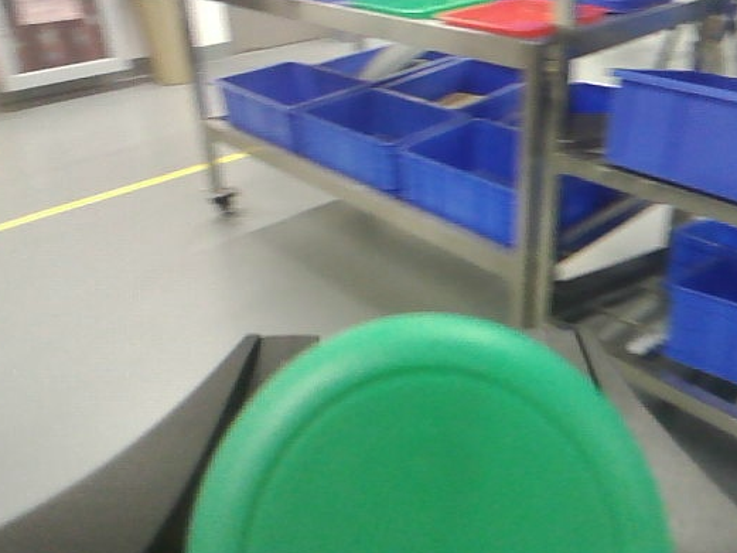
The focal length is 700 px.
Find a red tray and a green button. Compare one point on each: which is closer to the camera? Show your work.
Red tray: at (522, 17), depth ≈ 144.3 cm
Green button: at (427, 461), depth ≈ 7.0 cm
Depths: 7.0 < 144.3
Closer to the camera: green button
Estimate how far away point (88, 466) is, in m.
1.550
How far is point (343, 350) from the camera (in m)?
0.074
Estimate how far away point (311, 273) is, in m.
2.283
